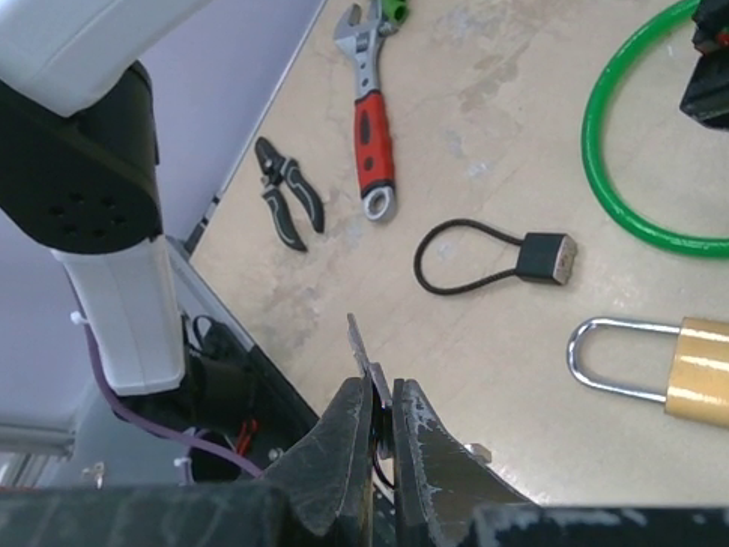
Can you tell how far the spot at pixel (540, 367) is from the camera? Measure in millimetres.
434 mm
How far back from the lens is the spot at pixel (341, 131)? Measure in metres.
0.652 m
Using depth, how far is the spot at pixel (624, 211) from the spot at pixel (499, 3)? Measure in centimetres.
23.9 cm
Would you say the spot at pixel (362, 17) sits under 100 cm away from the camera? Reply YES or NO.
YES
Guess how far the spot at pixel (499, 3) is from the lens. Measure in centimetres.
55.0 cm
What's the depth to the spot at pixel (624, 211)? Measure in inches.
16.2 in
